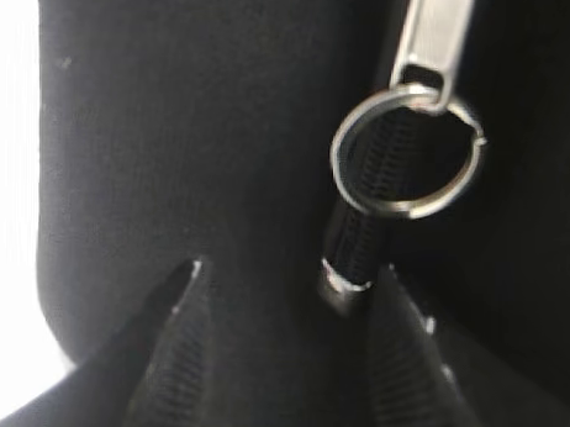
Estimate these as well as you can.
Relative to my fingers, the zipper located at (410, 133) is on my right.
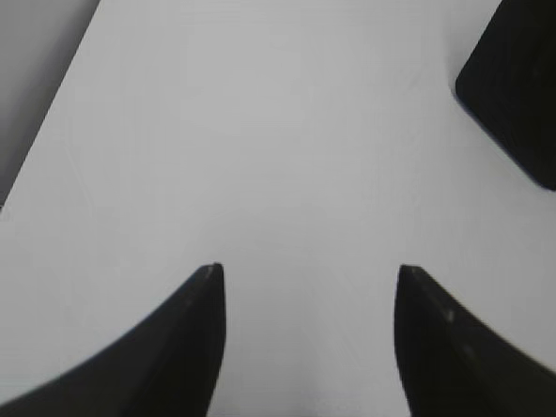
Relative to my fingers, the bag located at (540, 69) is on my right.
